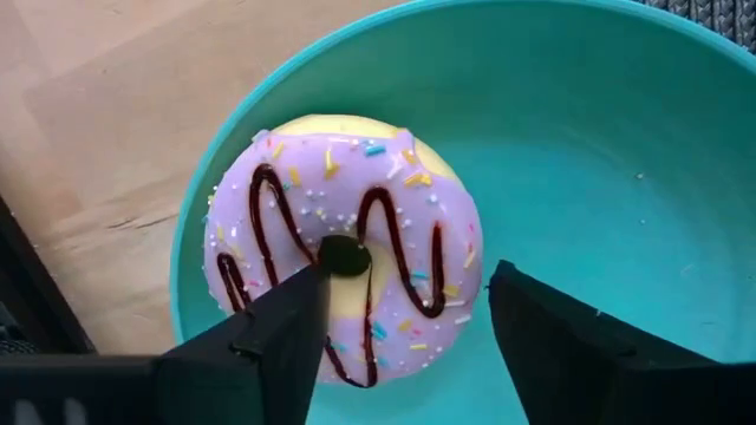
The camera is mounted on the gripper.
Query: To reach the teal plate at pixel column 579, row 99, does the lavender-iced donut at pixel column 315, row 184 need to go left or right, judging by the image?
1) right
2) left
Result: 1
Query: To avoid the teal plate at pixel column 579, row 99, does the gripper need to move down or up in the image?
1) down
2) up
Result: 1
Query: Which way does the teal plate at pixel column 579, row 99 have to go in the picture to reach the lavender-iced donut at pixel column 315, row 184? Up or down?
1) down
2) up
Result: 1
